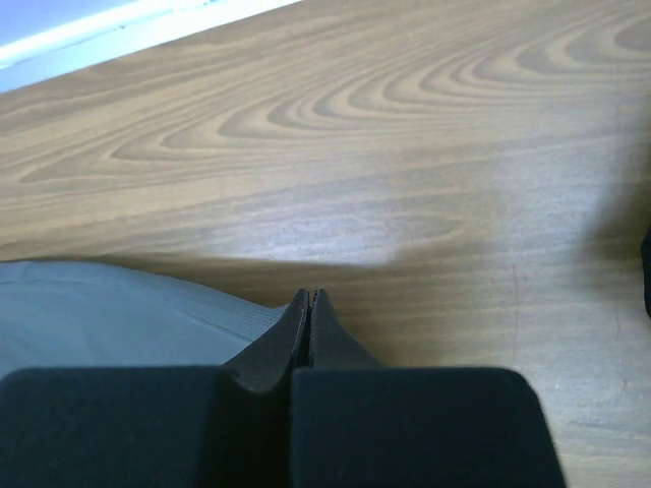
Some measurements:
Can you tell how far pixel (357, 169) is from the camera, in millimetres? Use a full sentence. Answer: The range from the camera to pixel (357, 169) is 226 mm.
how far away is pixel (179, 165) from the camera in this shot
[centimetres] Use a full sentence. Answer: Pixel (179, 165) lies at roughly 26.4 cm from the camera.
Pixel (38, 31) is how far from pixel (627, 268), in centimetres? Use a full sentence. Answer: The distance from pixel (627, 268) to pixel (38, 31) is 40.3 cm.
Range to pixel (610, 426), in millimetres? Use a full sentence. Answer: Seen from the camera, pixel (610, 426) lies at a depth of 195 mm.
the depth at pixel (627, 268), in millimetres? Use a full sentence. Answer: From the lens, pixel (627, 268) is about 188 mm away.
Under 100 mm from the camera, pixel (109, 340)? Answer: No
